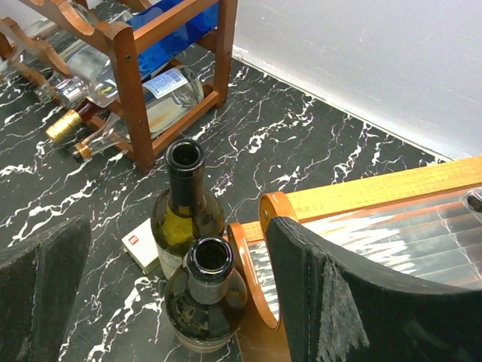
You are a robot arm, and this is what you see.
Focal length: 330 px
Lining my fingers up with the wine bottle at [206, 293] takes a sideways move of 1.4 cm right.
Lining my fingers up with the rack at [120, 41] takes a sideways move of 7.2 cm left.
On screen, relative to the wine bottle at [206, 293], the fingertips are higher.
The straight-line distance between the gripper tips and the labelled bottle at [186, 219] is 14.1 cm.
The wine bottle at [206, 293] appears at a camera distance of 21.8 cm.
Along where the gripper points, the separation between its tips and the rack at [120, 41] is 26.2 cm.
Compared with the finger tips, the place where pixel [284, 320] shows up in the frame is lower.
